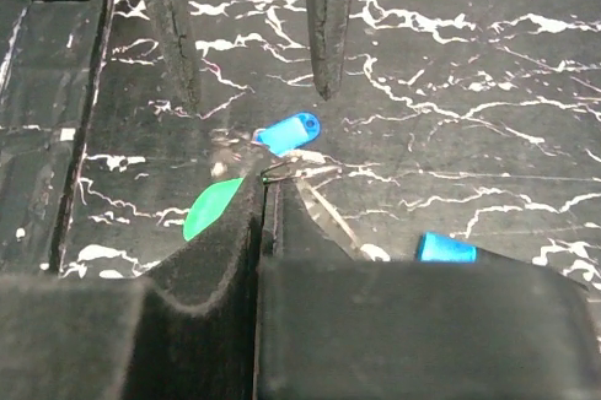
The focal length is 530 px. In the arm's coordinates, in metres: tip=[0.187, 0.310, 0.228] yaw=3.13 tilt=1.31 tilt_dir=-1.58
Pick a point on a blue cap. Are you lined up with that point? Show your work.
Blue cap: at (441, 248)
Spot straight below the gripper: (283, 289)
Error right in the image: about 0.101 m
Error up in the image: about 0.022 m
Image right, in the arm's axes = (cos(yaw), sin(yaw)) = (cos(3.13), sin(3.13)) = (-1.000, 0.012)
Image up, in the arm's axes = (-sin(yaw), cos(yaw)) = (-0.012, -1.000)
Move = error right * image right + error up * image up = 0.101 * (-1.000, 0.012) + 0.022 * (-0.012, -1.000) = (-0.101, -0.021) m
Goal = tip + move = (0.187, 0.310) + (-0.101, -0.021) = (0.086, 0.289) m
Distance to move = sqrt((-0.101)^2 + (-0.021)^2) = 0.103 m
Lined up (within 0.02 m)? 0.103 >= 0.02, so no
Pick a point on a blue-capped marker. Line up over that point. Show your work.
Blue-capped marker: at (289, 134)
Spot straight below the gripper: (283, 289)
Error right in the image: about 0.005 m
Error up in the image: about 0.105 m
Image right, in the arm's axes = (cos(yaw), sin(yaw)) = (cos(3.13), sin(3.13)) = (-1.000, 0.012)
Image up, in the arm's axes = (-sin(yaw), cos(yaw)) = (-0.012, -1.000)
Move = error right * image right + error up * image up = 0.005 * (-1.000, 0.012) + 0.105 * (-0.012, -1.000) = (-0.006, -0.105) m
Goal = tip + move = (0.187, 0.310) + (-0.006, -0.105) = (0.181, 0.205) m
Distance to move = sqrt((-0.006)^2 + (-0.105)^2) = 0.105 m
Lined up to begin with (within 0.02 m)? 0.105 >= 0.02, so no
